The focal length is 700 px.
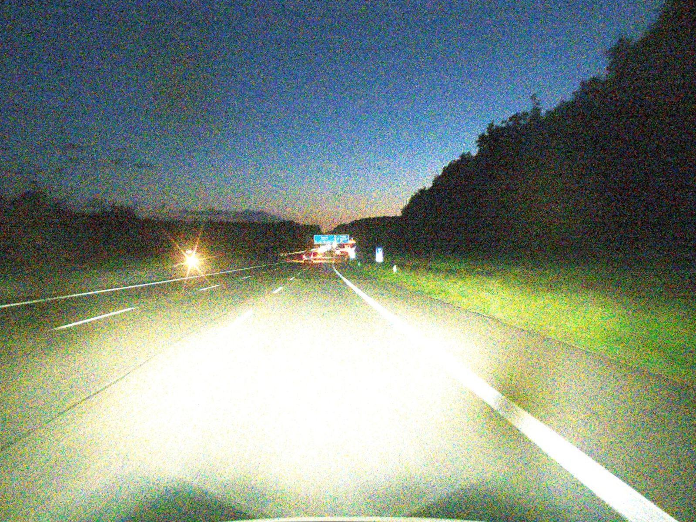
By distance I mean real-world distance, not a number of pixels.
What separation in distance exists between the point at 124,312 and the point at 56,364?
9.90 meters

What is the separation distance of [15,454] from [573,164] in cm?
5036

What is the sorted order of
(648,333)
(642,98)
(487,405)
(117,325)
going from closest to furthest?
(487,405) → (648,333) → (117,325) → (642,98)

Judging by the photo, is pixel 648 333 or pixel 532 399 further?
pixel 648 333

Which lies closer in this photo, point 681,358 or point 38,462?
point 38,462

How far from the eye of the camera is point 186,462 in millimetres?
5347

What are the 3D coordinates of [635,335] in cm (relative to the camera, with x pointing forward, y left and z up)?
(1248, -503, -124)

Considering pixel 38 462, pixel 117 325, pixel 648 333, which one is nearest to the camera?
pixel 38 462

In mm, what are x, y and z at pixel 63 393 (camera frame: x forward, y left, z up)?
(7879, 3221, -1427)

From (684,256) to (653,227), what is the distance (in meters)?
2.96

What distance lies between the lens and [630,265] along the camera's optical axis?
21496 millimetres

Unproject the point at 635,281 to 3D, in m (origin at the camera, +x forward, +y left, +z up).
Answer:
(19.76, -7.98, -0.54)

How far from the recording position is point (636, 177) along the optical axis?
34.4 metres

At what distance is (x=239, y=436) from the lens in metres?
6.19

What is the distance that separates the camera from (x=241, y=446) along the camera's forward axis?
5.80 meters

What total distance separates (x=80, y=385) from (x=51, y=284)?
20.2m

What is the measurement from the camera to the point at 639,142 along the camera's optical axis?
38.0 m

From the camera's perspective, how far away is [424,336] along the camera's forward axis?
48.2ft

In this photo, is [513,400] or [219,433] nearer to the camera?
[219,433]

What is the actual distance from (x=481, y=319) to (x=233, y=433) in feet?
45.7

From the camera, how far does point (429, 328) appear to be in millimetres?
16477

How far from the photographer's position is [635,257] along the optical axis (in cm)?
2149

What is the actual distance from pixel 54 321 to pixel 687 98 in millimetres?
25611
